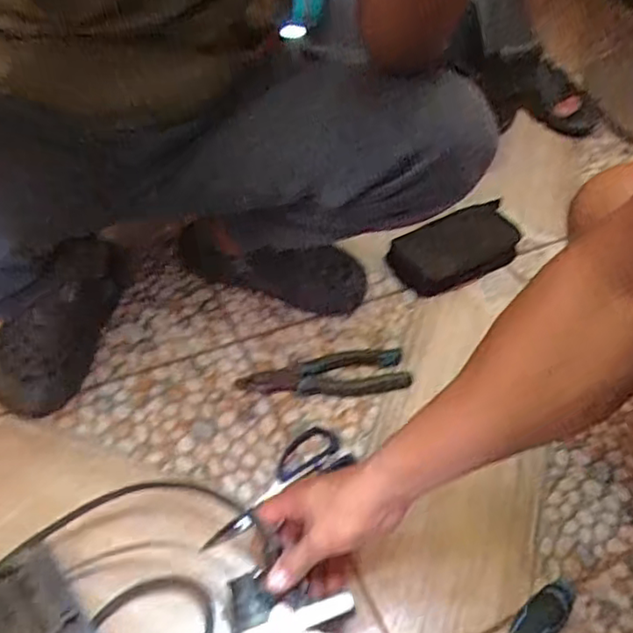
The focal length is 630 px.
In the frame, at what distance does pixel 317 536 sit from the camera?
51.0cm

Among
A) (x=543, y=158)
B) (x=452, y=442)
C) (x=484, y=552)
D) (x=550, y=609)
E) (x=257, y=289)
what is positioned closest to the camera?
(x=452, y=442)

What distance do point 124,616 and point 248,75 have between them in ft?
1.66

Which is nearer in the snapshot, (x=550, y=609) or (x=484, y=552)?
(x=550, y=609)

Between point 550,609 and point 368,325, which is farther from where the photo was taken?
point 368,325

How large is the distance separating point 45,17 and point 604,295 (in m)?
0.49

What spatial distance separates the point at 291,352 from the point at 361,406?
0.353ft

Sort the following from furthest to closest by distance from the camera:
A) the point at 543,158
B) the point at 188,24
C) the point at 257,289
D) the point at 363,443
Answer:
1. the point at 543,158
2. the point at 257,289
3. the point at 363,443
4. the point at 188,24

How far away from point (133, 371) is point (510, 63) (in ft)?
2.23

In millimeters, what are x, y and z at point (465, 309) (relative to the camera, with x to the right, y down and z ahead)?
(193, -10, 819)

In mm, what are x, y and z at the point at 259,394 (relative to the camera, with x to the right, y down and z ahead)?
(-65, 89, 712)

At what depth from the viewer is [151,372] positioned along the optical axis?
0.72 meters

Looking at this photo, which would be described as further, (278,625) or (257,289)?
(257,289)

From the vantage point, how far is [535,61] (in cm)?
97.3

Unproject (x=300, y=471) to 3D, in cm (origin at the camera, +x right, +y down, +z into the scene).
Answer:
(-1.7, 16.0, 65.1)

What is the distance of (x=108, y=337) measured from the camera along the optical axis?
0.74 metres

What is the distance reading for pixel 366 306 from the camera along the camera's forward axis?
2.707ft

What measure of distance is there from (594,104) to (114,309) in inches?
36.46

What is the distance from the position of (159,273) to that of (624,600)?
637 millimetres

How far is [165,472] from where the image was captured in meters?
0.65

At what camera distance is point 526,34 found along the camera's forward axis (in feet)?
3.04

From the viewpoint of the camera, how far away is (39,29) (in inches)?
21.21

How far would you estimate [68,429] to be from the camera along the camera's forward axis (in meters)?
0.67
